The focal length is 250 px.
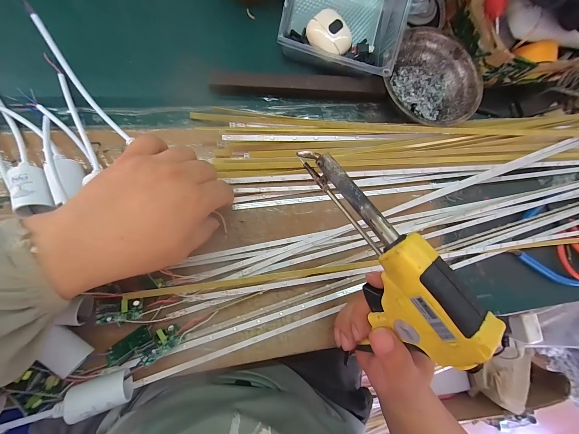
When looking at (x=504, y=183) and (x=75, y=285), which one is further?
(x=504, y=183)

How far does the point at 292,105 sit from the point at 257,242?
174mm

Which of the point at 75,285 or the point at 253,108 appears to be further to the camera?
the point at 253,108

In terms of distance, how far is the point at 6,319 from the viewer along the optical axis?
0.129 meters

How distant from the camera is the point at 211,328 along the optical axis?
0.258 metres

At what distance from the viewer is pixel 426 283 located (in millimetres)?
159

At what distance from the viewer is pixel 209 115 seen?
0.288 m

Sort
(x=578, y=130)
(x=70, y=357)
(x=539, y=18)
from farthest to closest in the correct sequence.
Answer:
(x=578, y=130)
(x=539, y=18)
(x=70, y=357)

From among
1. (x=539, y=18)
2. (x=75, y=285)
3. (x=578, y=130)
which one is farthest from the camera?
(x=578, y=130)

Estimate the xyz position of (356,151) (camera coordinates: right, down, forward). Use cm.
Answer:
(7.9, -7.7, 29.6)

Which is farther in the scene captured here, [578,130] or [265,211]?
[578,130]

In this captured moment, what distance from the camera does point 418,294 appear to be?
0.165 metres

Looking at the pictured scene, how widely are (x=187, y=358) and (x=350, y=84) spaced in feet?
1.202

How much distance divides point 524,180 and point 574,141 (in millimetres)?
71

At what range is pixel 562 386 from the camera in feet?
2.138

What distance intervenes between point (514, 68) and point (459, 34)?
0.081 meters

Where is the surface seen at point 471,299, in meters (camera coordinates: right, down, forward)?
(0.113, 0.052, 0.157)

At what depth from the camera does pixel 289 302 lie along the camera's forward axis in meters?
0.280

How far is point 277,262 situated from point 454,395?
75.5cm

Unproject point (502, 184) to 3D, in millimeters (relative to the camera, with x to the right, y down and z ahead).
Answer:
(290, -44, 343)

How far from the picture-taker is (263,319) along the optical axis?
0.273m

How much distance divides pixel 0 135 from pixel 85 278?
22.2cm

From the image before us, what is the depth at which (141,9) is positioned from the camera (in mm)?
319
